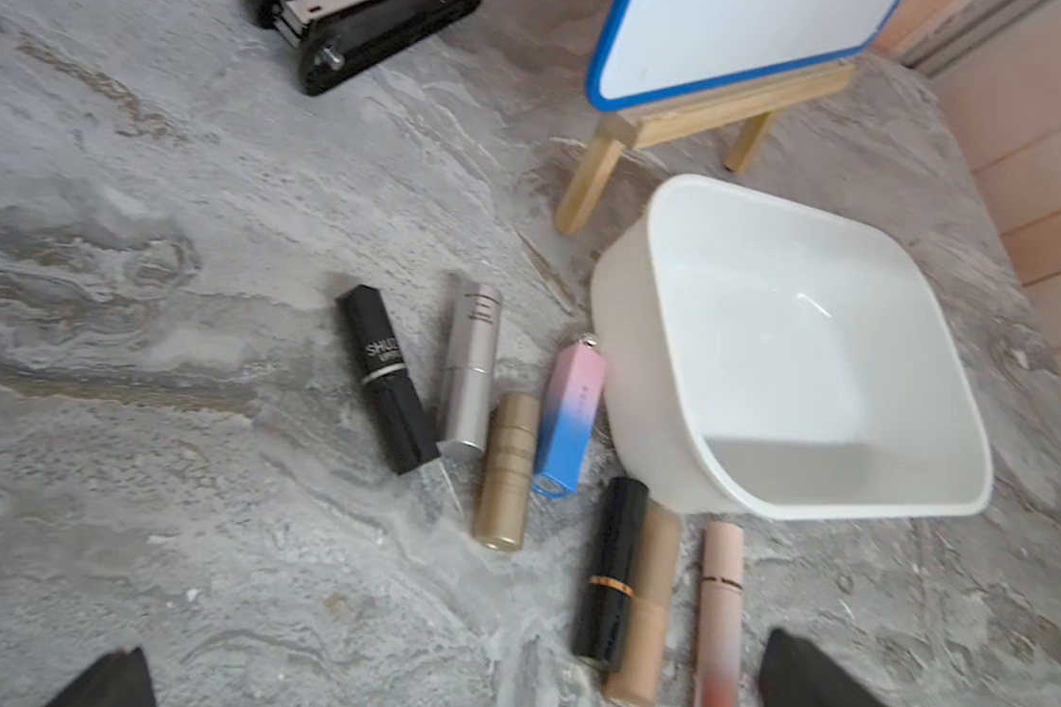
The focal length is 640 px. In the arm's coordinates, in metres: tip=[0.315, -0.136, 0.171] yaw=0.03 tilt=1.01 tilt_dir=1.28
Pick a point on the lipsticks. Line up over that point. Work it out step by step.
Lipsticks: at (387, 376)
Where the gripper would land: (252, 658)
Offset right in the image ≈ 0.038 m
Offset up in the image ≈ 0.096 m
Image right, in the arm's axes = (cos(yaw), sin(yaw)) = (cos(0.03), sin(0.03)) = (1.000, 0.030)
Image up, in the arm's axes = (-sin(yaw), cos(yaw)) = (-0.030, 1.000)
Move = offset right × image right + offset up × image up = 0.038 × (1.000, 0.030) + 0.096 × (-0.030, 1.000) = (0.035, 0.097) m
New position = tip + move = (0.315, -0.136) + (0.035, 0.097) = (0.350, -0.039) m
Distance to move = √(0.035² + 0.097²) = 0.103 m
Lined up already (within 0.02 m)? 0.103 ≥ 0.02, so no
